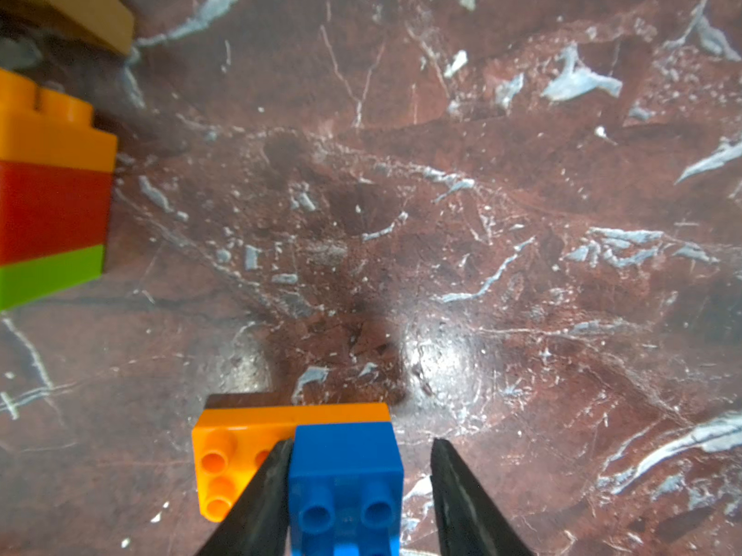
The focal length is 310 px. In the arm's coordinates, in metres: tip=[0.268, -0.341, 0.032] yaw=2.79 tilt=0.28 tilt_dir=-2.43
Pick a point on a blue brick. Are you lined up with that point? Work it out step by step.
Blue brick: at (346, 482)
Going straight down, the gripper lands at: (361, 453)
Gap right in the image ≈ -0.005 m
Gap up in the image ≈ 0.002 m
Image right, in the arm's axes = (cos(yaw), sin(yaw)) = (cos(2.79), sin(2.79)) = (-0.939, 0.344)
Image up, in the arm's axes = (-sin(yaw), cos(yaw)) = (-0.344, -0.939)
Move = gap right * image right + gap up * image up = -0.005 * (-0.939, 0.344) + 0.002 * (-0.344, -0.939) = (0.004, -0.004) m
Target = tip + move = (0.268, -0.341) + (0.004, -0.004) = (0.272, -0.345) m
Length of the move = sqrt(0.004^2 + (-0.004)^2) = 0.006 m
Lined up (within 0.02 m)? 0.006 < 0.02, so yes
